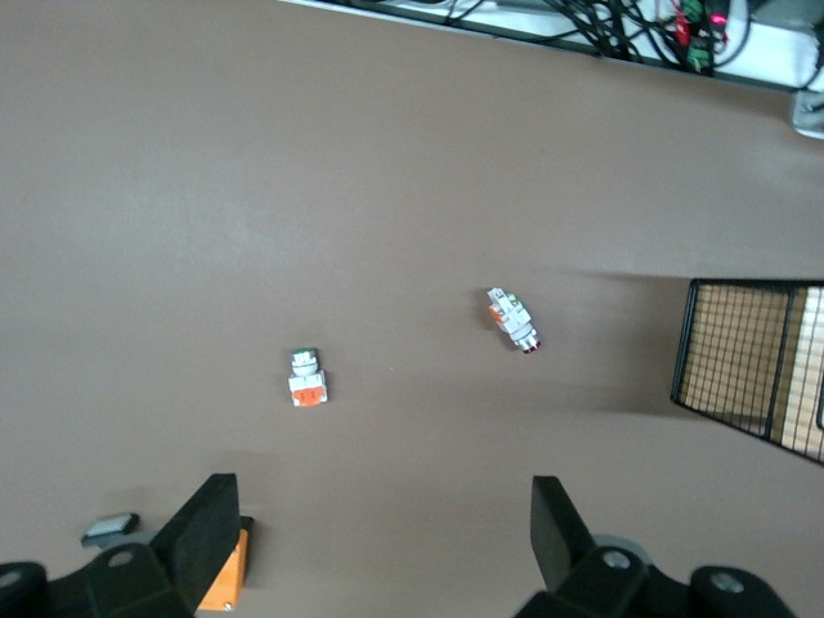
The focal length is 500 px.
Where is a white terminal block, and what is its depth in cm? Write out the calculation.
Position in the image: (507, 309)
Edges: (492, 288), (535, 349)
Size in the image = √((535 − 492)² + (349 − 288)²) = 75 px
Actual size ≈ 8.6 cm
Depth = focal length × actual size / size in the image = 500 × 8.6 / 75 = 57.3 cm
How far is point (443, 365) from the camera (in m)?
0.600
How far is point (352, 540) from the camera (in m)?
0.608
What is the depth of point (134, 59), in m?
0.545
